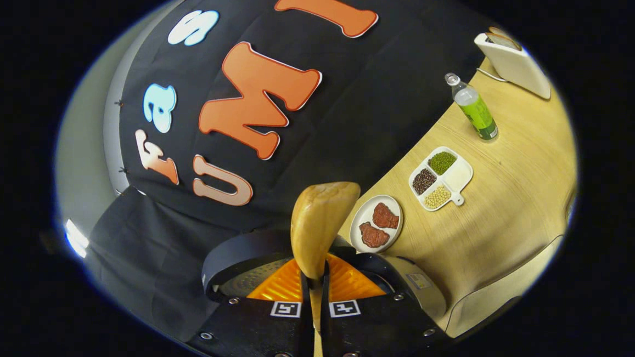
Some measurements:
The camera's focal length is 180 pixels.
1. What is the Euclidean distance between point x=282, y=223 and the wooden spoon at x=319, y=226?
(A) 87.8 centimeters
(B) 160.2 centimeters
(A) 87.8 centimeters
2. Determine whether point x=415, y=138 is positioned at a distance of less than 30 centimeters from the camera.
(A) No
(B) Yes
(A) No
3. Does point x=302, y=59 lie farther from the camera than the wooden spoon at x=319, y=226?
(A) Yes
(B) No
(A) Yes
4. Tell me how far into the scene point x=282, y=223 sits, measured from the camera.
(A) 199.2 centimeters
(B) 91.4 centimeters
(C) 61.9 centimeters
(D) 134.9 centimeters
(B) 91.4 centimeters
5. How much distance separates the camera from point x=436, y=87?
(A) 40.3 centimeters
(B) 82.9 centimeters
(A) 40.3 centimeters
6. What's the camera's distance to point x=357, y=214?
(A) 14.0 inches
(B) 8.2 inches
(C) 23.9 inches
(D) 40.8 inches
(C) 23.9 inches
